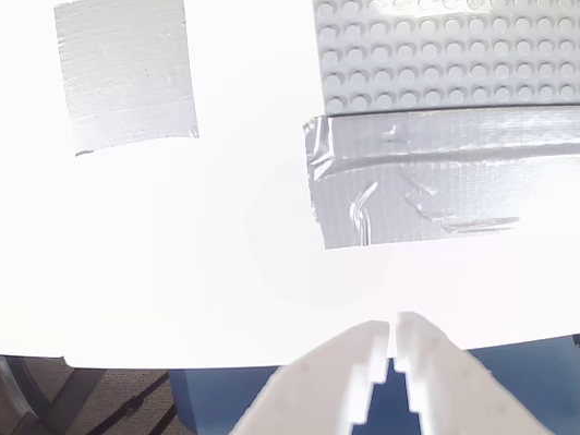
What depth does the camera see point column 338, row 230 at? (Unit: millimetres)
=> 231mm
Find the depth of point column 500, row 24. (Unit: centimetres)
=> 18.9cm
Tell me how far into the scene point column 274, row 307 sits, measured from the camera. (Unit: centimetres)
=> 24.7cm
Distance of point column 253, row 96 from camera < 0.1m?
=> nope
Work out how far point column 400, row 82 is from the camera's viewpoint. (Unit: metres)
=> 0.204m
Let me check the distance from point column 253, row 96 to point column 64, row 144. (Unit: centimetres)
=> 8.2cm
